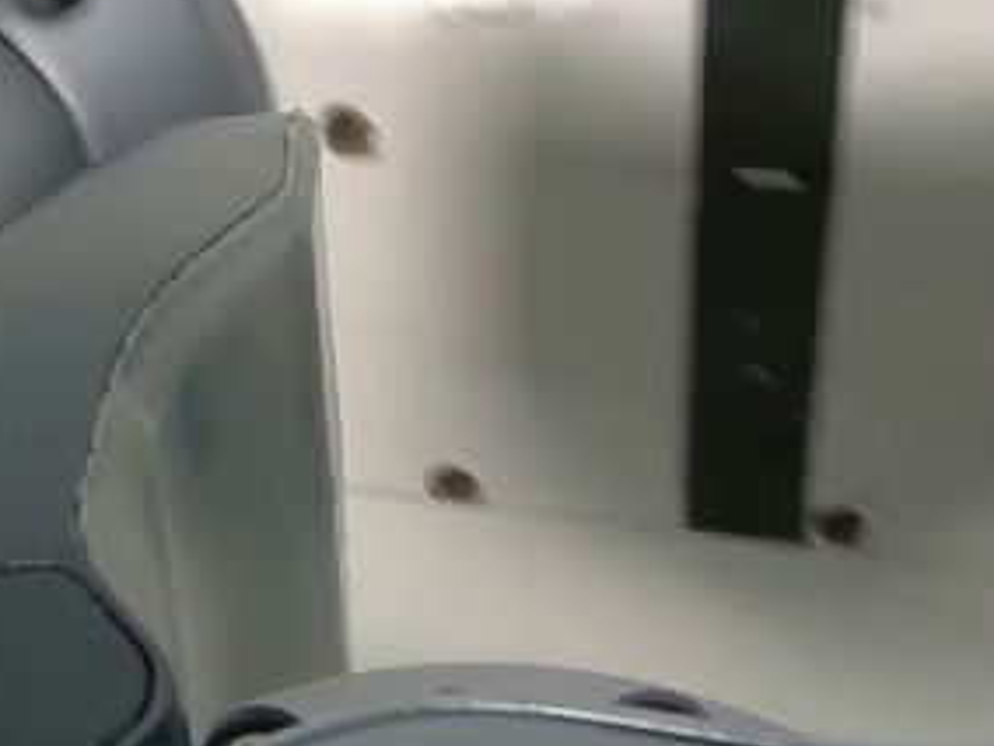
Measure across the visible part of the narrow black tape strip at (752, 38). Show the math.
Real size ≈ 1.8 cm
Opposite edges: (704, 35), (840, 46)
Apparent size = √((840 − 704)² + (46 − 35)²) = 136 px
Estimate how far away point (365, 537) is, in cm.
25.7
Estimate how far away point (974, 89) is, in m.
0.182
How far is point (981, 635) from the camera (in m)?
0.227
